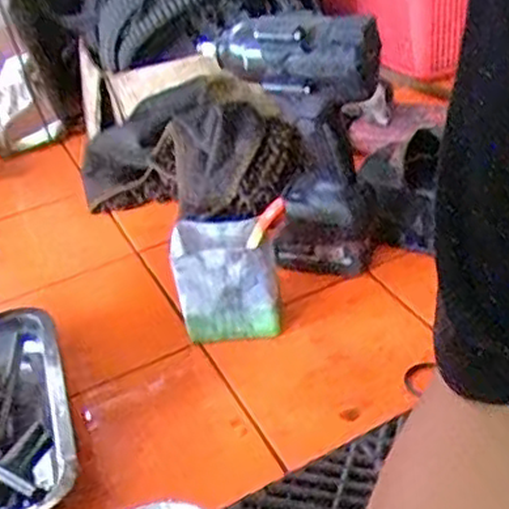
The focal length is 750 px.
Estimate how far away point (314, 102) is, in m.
0.73
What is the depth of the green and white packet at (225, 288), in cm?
74.7
